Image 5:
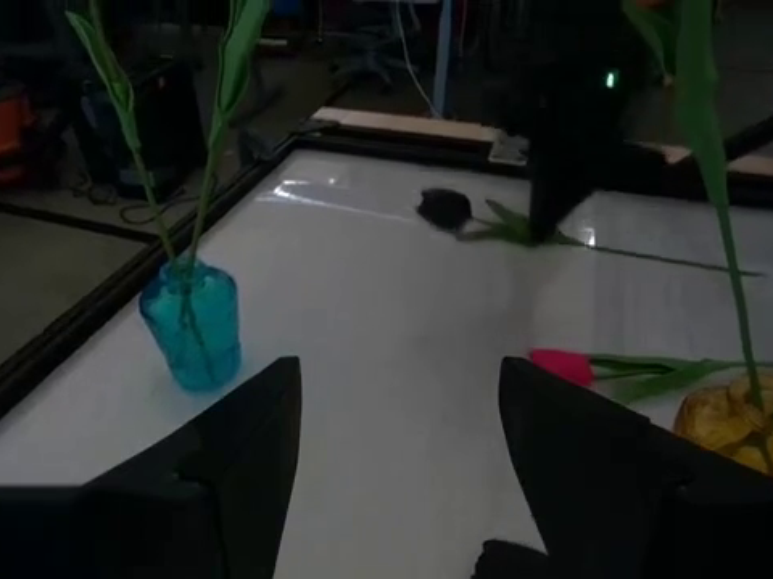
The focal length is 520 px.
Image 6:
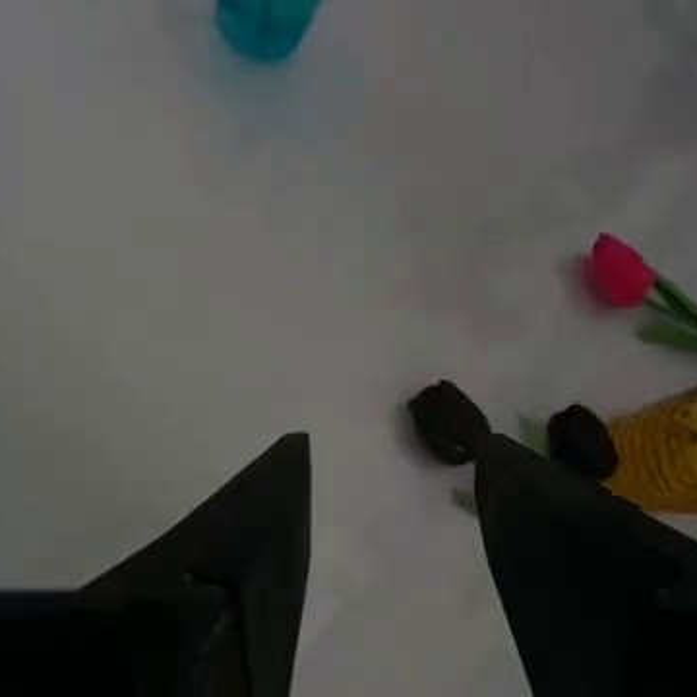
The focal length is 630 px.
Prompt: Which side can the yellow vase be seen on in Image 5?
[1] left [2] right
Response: [2] right

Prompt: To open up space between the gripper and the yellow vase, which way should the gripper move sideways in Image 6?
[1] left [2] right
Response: [1] left

